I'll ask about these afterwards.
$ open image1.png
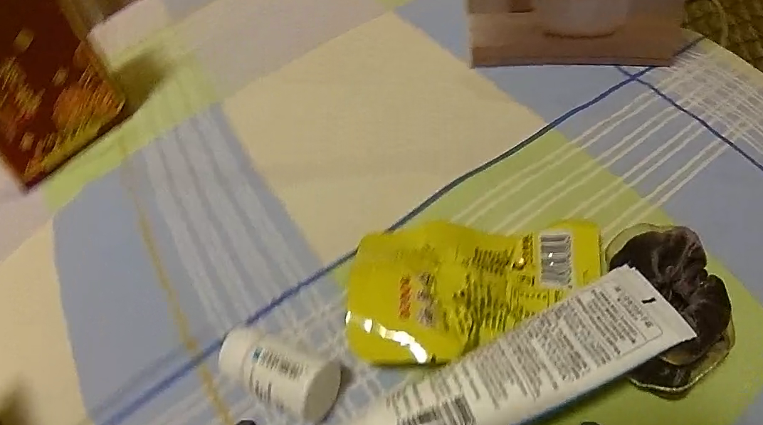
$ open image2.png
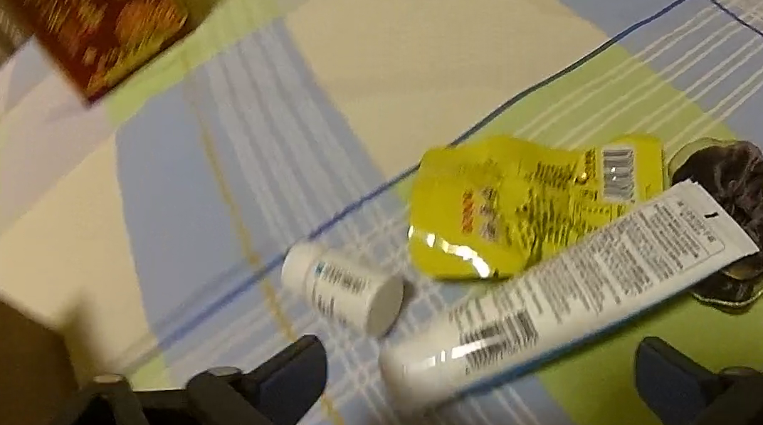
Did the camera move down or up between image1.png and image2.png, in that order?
down
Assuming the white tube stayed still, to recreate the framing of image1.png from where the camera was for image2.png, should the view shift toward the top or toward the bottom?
toward the top
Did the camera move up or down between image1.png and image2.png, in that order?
down
